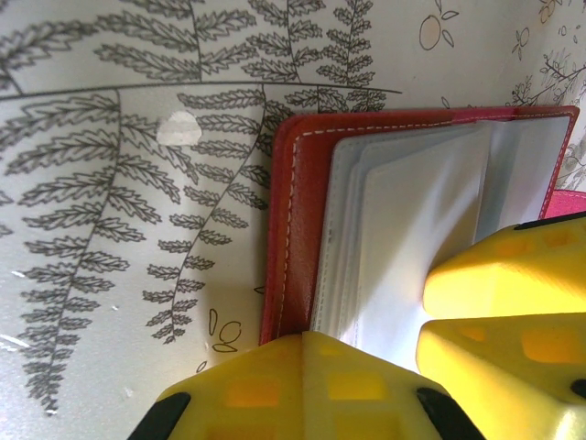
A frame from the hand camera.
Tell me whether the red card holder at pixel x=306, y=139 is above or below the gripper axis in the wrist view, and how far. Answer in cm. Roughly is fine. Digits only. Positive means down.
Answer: -6
